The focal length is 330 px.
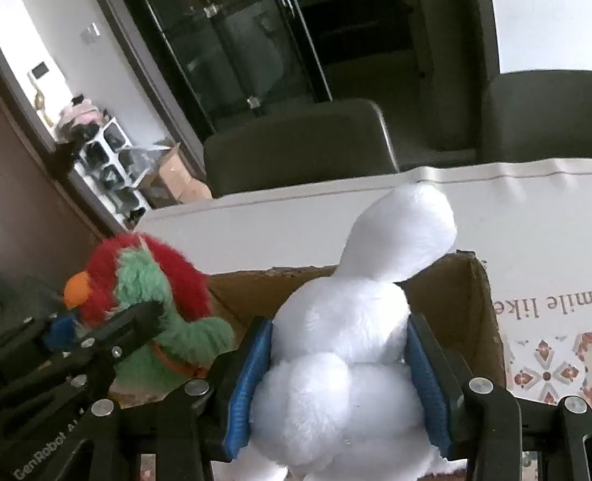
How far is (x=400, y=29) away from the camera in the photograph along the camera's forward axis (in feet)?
7.514

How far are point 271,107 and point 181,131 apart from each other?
50.5 cm

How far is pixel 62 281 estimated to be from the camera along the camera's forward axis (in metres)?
1.664

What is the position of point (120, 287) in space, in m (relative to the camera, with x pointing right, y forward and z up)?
(-0.084, 0.142, -0.022)

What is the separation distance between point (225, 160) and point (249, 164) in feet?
0.182

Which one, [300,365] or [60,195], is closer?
[300,365]

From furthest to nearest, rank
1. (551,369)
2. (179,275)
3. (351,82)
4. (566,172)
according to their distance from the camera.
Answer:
(351,82), (566,172), (551,369), (179,275)

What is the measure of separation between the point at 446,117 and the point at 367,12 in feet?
5.091

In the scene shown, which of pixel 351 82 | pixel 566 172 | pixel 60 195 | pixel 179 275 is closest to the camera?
pixel 179 275

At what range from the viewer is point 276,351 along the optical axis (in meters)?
0.102

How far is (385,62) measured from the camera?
253.1 centimetres

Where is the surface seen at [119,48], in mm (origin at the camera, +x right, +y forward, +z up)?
(-900, 1273, 920)

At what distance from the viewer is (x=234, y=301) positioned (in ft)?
0.989

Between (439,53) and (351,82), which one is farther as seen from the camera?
(351,82)

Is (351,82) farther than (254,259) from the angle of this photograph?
Yes

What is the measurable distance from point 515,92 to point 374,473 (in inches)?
22.44

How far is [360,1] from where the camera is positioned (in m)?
2.205

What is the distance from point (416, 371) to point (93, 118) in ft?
6.359

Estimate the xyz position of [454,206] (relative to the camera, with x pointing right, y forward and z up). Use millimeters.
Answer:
(222, 430, 48)

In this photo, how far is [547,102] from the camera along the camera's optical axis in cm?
40.0

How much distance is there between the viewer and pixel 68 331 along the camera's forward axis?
0.468 feet

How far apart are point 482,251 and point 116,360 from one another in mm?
393

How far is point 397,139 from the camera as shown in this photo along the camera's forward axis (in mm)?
1785
